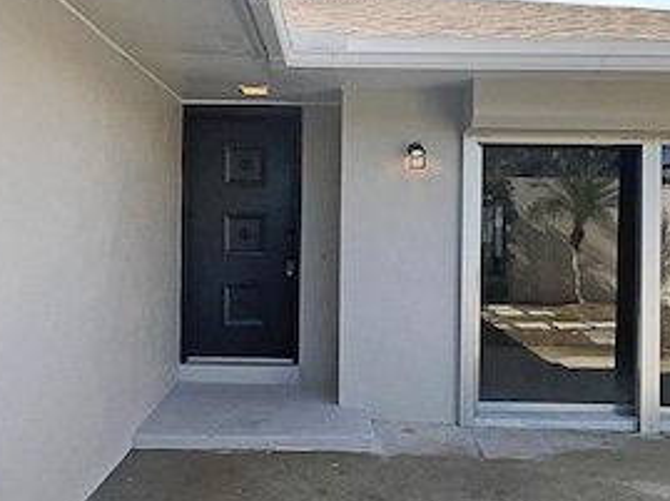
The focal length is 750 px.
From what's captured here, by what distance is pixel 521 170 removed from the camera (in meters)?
5.59

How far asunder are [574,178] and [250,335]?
120 inches

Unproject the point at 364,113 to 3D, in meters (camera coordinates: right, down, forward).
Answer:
(0.22, -1.03, 5.57)

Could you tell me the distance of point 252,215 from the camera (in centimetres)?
668

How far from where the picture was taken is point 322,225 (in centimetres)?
648

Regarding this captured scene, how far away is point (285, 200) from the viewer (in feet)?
21.8

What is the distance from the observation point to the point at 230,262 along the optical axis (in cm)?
669

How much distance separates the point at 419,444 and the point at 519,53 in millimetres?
2623

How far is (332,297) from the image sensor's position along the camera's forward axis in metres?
6.47

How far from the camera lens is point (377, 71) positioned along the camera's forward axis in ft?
16.1

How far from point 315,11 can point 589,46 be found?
2.66 metres

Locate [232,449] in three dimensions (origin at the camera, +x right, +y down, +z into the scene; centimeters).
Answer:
(-67, 129, 492)

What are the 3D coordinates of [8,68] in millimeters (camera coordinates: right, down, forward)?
(-1309, -733, 2953)

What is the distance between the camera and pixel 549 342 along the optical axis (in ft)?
18.6

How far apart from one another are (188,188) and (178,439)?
2489mm

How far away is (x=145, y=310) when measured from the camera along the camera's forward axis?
538 centimetres

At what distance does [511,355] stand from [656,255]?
4.14 feet
